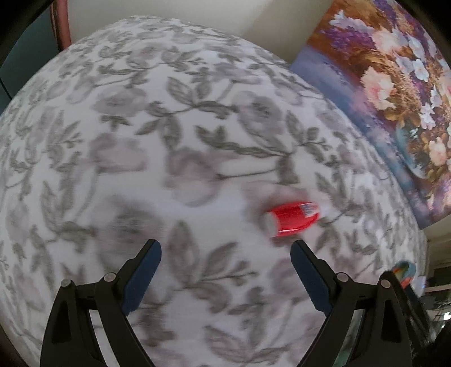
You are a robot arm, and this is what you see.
the glossy red tube width (centimeters) = 2.7
depth at the glossy red tube (centimeters) = 13.3
